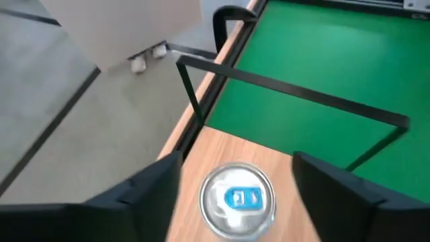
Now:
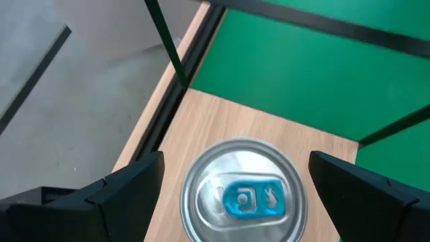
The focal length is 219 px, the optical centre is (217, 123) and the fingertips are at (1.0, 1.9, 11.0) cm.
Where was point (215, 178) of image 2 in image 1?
[221, 185]
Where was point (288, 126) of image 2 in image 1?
[282, 157]
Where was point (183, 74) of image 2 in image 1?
[200, 115]
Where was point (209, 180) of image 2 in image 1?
[216, 187]
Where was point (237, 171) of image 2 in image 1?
[234, 181]
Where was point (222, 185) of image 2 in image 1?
[224, 189]
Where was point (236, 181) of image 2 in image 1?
[233, 187]
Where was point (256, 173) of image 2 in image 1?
[246, 183]
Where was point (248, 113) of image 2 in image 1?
[250, 146]
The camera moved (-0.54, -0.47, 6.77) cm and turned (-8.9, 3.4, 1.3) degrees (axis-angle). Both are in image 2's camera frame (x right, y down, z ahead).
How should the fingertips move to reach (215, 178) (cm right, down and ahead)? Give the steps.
In image 1: (221, 185)
Lens distortion: small
Without the rotation = (221, 185) rotated by (8.9, -3.4, -1.3) degrees = (209, 150)
Disparity in y = 150 - 178 = -28 px
Pixels from centre = 150 - 123 = 27 px
Depth = (focal length * move down - pixels from centre * move ahead) / disparity = (219 * (-0.47) - 27 * 6.77) / (-28) = (-102.93 - 182.79) / (-28) = -285.72 / (-28) = 10.2 cm
Right of the camera = (x - centre x) * depth / focal length = (215 - 217) * 10.2 / 219 = -0.1 cm
Down from the camera = (y - centre y) * depth / focal length = (178 - 123) * 10.2 / 219 = 2.6 cm
Offset = (right, down, depth) - fingertips = (-0.1, 2.6, 10.2) - (1.0, 1.9, 11.0) = (-1.1, 0.7, -0.8) cm
Between the fingers? yes
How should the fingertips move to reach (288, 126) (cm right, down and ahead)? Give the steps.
In image 1: (282, 157)
Lens distortion: small
Without the rotation = (282, 157) rotated by (8.9, -3.4, -1.3) degrees = (268, 121)
Disparity in x = 268 - 288 = -20 px
Pixels from centre = 268 - 217 = 51 px
Depth = (focal length * move right - pixels from centre * move ahead) / disparity = (219 * (-0.54) - 51 * 6.77) / (-20) = (-118.26 - 345.27) / (-20) = -463.53 / (-20) = 23.2 cm
Right of the camera = (x - centre x) * depth / focal length = (288 - 217) * 23.2 / 219 = 7.5 cm
Down from the camera = (y - centre y) * depth / focal length = (126 - 123) * 23.2 / 219 = 0.3 cm
Offset = (right, down, depth) - fingertips = (7.5, 0.3, 23.2) - (1.0, 1.9, 11.0) = (6.5, -1.6, 12.2) cm
Between the fingers? no
